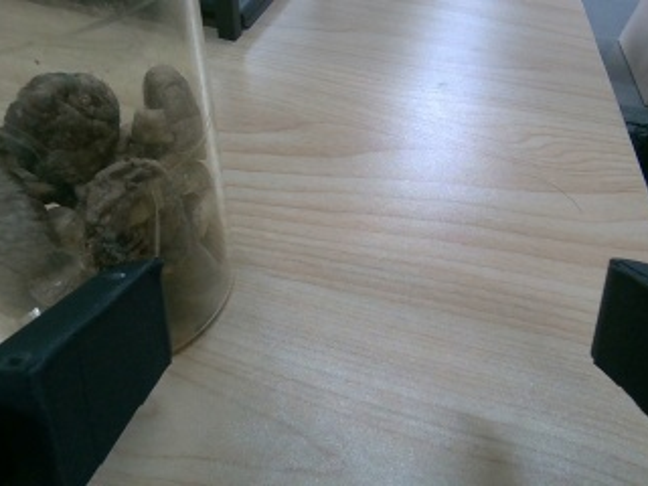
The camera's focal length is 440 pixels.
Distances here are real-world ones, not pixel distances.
Straight-line distance, pixel (x=519, y=124) to pixel (x=491, y=244): 8.2 cm.
From where the picture was taken, pixel (x=640, y=320) is about 7.8 cm away.
The camera sees pixel (x=491, y=244) at a depth of 15.4 cm.
As the crow flies, pixel (x=430, y=217) to pixel (x=525, y=280) is 3.9 cm.
Between pixel (x=519, y=124) and pixel (x=525, y=280), the lens is nearest to pixel (x=525, y=280).
Between pixel (x=430, y=217) and pixel (x=219, y=292), the more distant from the lens is pixel (x=430, y=217).
Pixel (x=246, y=215) has a depth from the camera of 15.6 cm.
